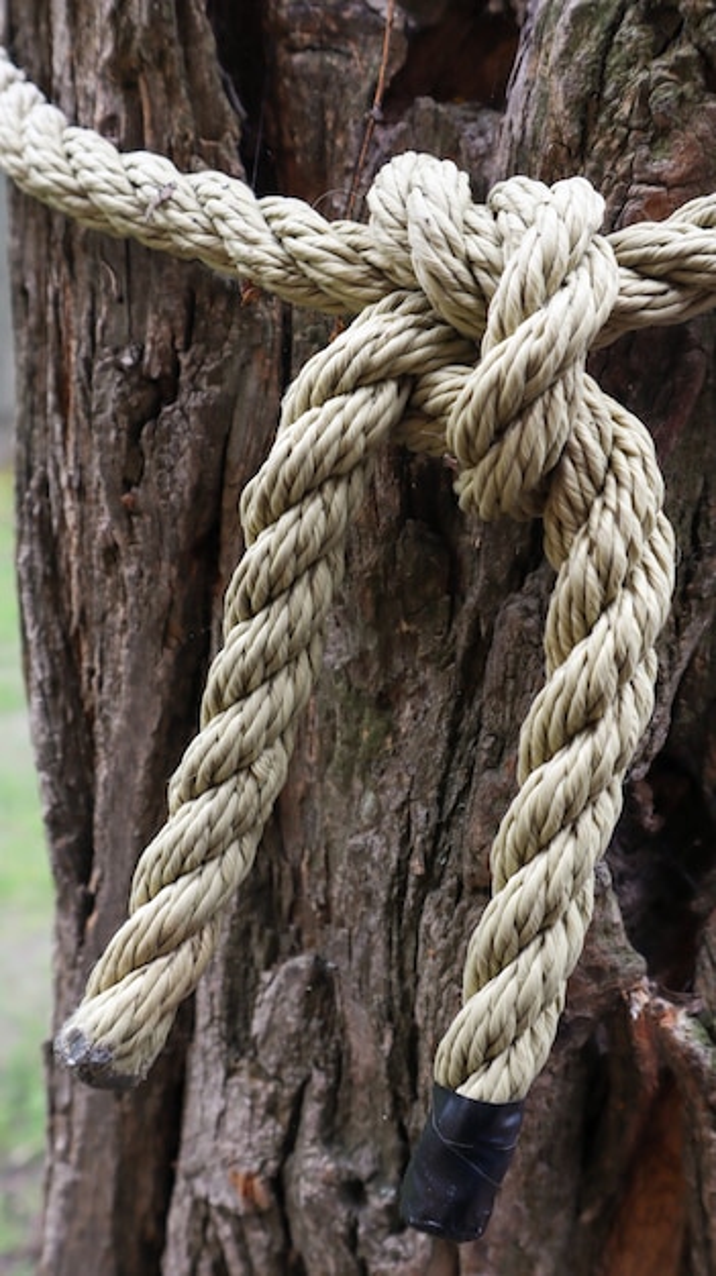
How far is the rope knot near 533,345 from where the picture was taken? 42.8 centimeters
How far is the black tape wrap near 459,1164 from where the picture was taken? 44.6 centimeters
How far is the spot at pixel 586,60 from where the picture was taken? 49.1 centimeters
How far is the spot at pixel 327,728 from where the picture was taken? 56.1 centimeters
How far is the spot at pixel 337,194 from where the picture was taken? 53.9 centimeters
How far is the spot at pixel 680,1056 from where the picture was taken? 53.3 centimeters
